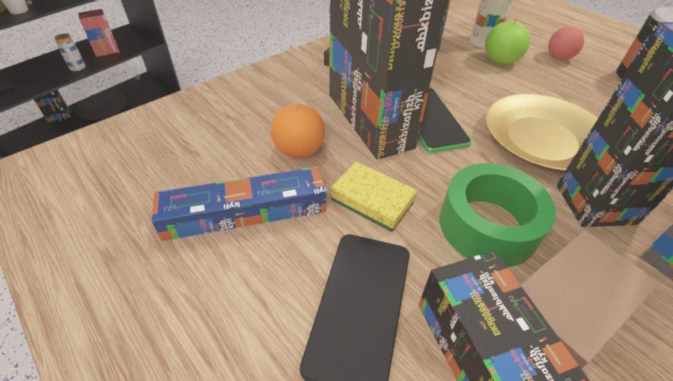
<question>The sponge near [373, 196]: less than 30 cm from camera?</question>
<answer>no</answer>
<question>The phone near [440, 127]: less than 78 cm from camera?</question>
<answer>yes</answer>
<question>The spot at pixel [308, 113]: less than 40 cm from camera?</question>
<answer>no</answer>
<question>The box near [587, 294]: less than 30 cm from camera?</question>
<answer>no</answer>
